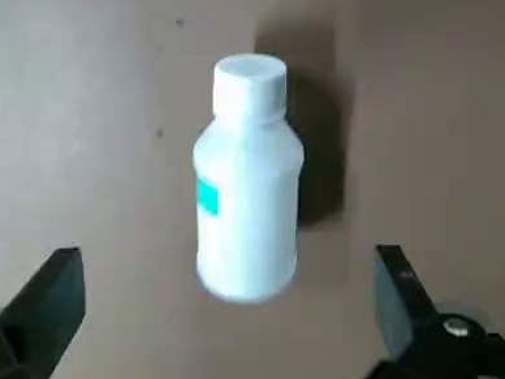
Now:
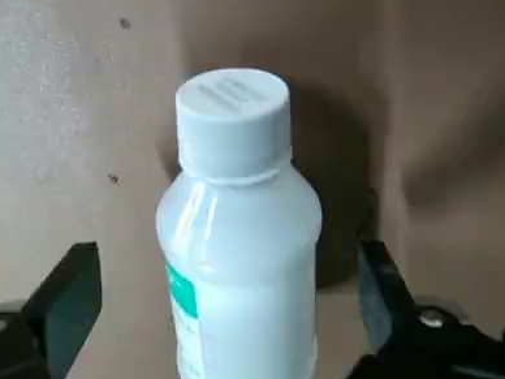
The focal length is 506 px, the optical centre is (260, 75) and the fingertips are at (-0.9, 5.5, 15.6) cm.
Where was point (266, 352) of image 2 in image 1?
[259, 245]
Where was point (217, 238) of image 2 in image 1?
[232, 160]
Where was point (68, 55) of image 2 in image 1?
[136, 40]
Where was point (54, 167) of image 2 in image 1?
[117, 121]
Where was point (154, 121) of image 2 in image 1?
[193, 92]
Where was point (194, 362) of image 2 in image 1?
[211, 253]
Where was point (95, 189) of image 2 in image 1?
[145, 140]
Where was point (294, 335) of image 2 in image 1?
[279, 237]
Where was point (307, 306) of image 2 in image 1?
[290, 224]
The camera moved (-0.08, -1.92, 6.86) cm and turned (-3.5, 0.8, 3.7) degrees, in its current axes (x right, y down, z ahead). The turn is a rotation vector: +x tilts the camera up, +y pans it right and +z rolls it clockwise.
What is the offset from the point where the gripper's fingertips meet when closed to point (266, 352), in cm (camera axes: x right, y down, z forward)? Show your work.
Match in image 1: (259, 245)
Lens distortion: small
Corrected for the turn = (259, 245) rotated by (3.5, -0.8, -3.7) degrees = (262, 211)
Shift in y = 211 - 352 = -141 px
Pixels from centre = 211 - 75 = 136 px
Depth = (focal length * move down - pixels from centre * move ahead) / shift = (506 * (-1.92) - 136 * 6.86) / (-141) = (-971.52 - 932.96) / (-141) = -1904.48 / (-141) = 13.5 cm
Right of the camera = (x - centre x) * depth / focal length = (266 - 260) * 13.5 / 506 = 0.2 cm
Down from the camera = (y - centre y) * depth / focal length = (352 - 75) * 13.5 / 506 = 7.4 cm
From the fingertips = (right, down, depth) - fingertips = (0.2, 7.4, 13.5) - (-0.9, 5.5, 15.6) = (1.1, 1.9, -2.1) cm
Between the fingers? maybe
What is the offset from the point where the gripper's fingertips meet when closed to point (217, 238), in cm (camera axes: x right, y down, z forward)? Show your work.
Match in image 1: (232, 160)
Lens distortion: small
Corrected for the turn = (232, 160) rotated by (3.5, -0.8, -3.7) degrees = (230, 130)
Shift in y = 130 - 238 = -108 px
Pixels from centre = 130 - 75 = 55 px
Depth = (focal length * move down - pixels from centre * move ahead) / shift = (506 * (-1.92) - 55 * 6.86) / (-108) = (-971.52 - 377.3) / (-108) = -1348.82 / (-108) = 12.5 cm
Right of the camera = (x - centre x) * depth / focal length = (217 - 260) * 12.5 / 506 = -1.1 cm
Down from the camera = (y - centre y) * depth / focal length = (238 - 75) * 12.5 / 506 = 4.0 cm
From the fingertips = (right, down, depth) - fingertips = (-1.1, 4.0, 12.5) - (-0.9, 5.5, 15.6) = (-0.2, -1.5, -3.1) cm
Between the fingers? maybe
